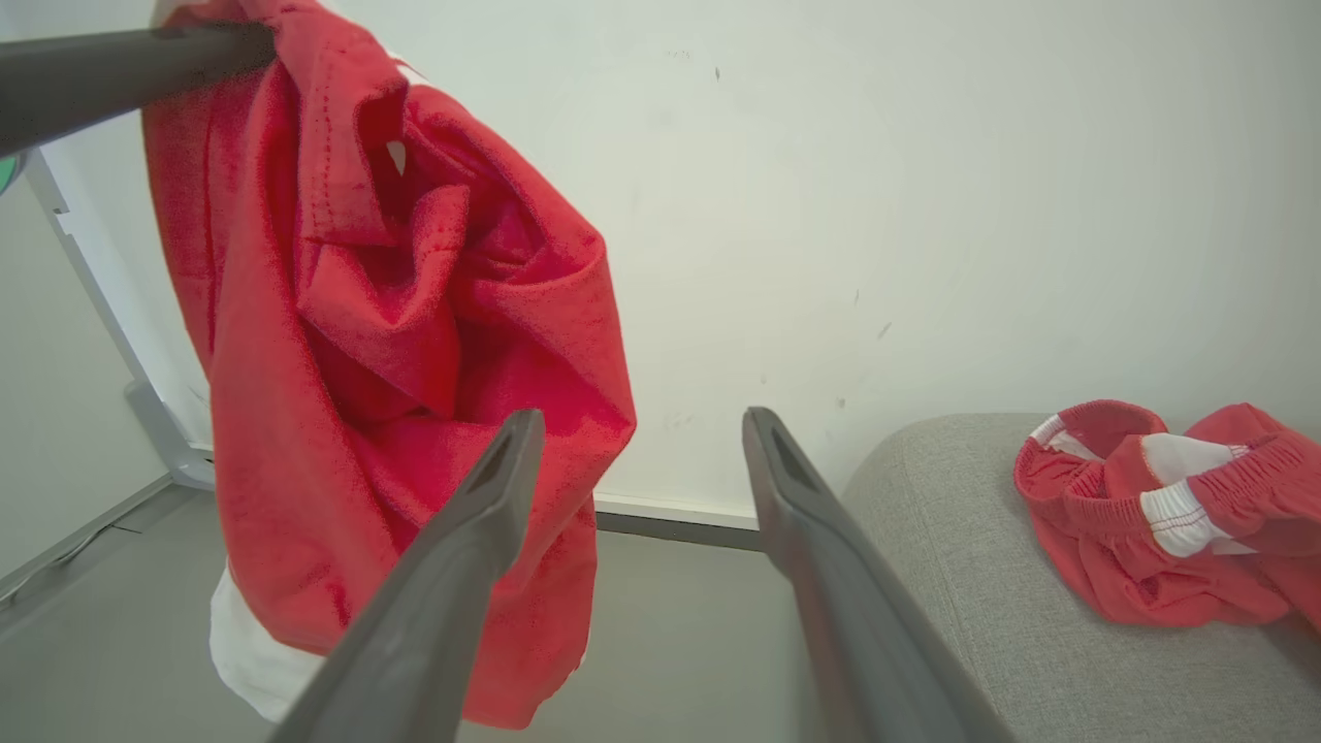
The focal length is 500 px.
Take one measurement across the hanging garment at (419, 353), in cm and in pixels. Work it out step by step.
Physical size ≈ 11.7 cm
Endpoints: (208, 381), (620, 328)
Apparent size = √((620 - 208)² + (381 - 328)²) = 415 px
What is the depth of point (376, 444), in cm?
14.7
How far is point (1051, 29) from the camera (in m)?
0.375
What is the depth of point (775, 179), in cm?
47.7
